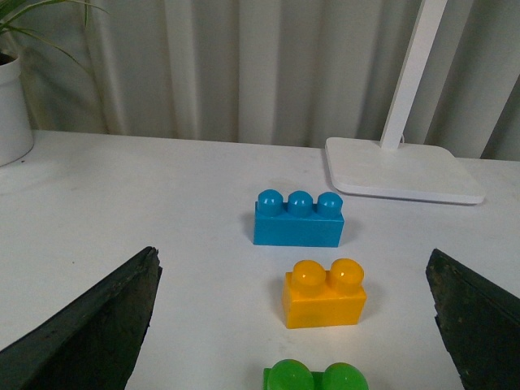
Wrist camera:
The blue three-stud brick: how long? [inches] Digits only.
3.8
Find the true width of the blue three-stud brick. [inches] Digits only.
2.5
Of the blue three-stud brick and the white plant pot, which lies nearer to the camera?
blue three-stud brick
